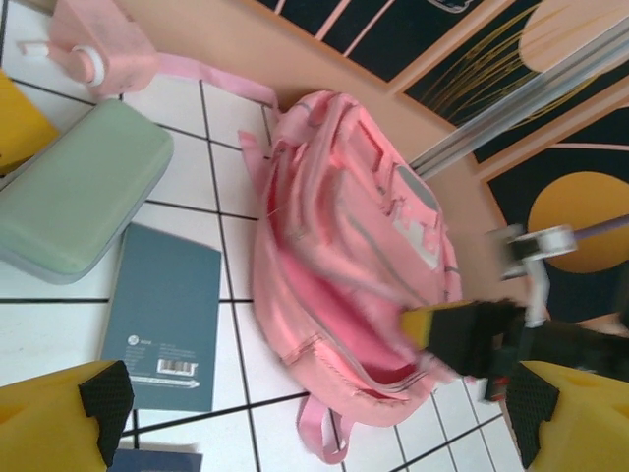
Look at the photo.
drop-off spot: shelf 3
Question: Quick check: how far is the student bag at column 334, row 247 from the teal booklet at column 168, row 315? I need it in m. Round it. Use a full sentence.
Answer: The 3D distance between the student bag at column 334, row 247 and the teal booklet at column 168, row 315 comes to 0.17 m.

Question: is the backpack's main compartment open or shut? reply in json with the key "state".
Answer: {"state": "open"}

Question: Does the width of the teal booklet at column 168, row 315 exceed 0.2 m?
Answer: no

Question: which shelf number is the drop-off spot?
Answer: shelf 3

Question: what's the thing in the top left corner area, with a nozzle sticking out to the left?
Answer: it's a pink bottle with a pump-style nozzle.

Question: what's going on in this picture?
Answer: a pink backpack lies on a white tiled surface next to a dark teal booklet, a pale green case and a pink bottle, with yellow and black gripper fingers at the edges.

